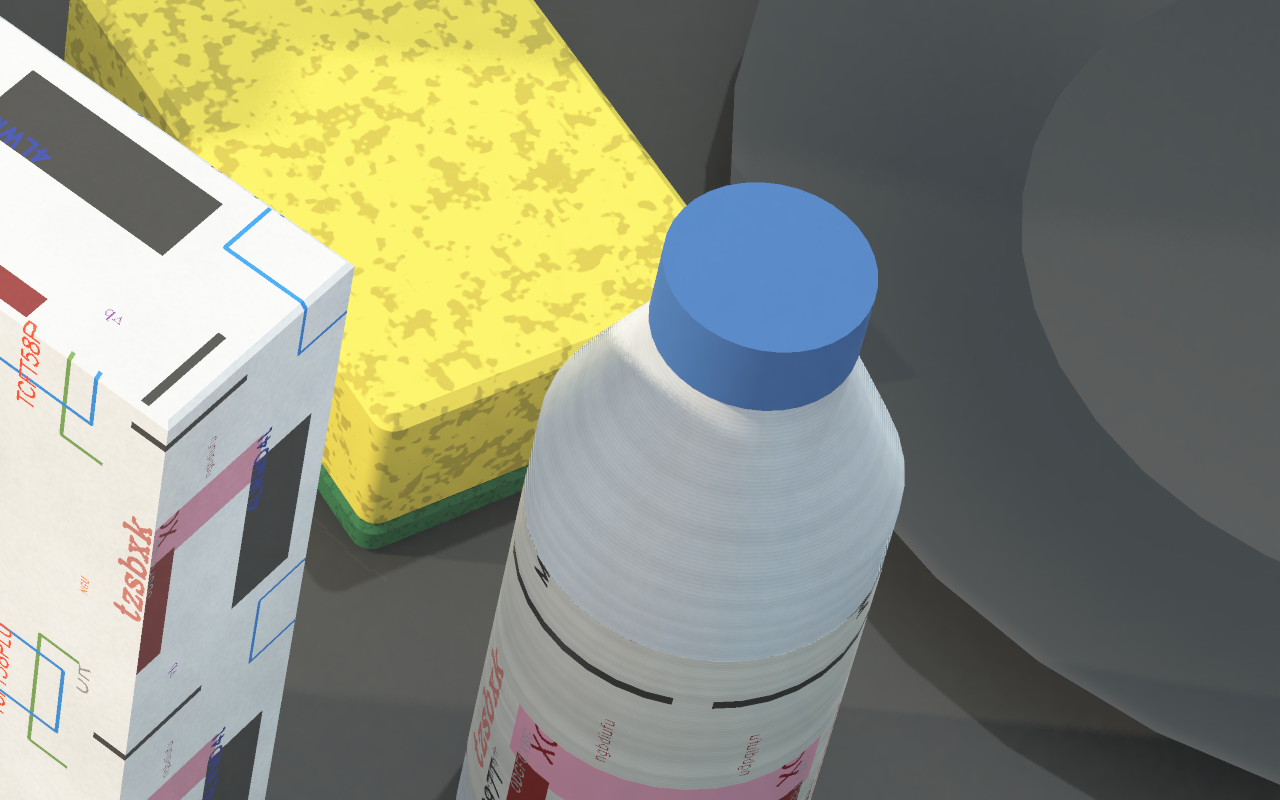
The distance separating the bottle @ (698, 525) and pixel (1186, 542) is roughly 6.4 inches.
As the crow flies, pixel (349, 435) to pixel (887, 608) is 3.7 inches.
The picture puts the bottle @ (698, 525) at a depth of 30.0 inches.
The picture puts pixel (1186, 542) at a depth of 35.5 inches.
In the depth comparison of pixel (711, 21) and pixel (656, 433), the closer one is pixel (656, 433).
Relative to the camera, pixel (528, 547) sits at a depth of 31.1 inches.
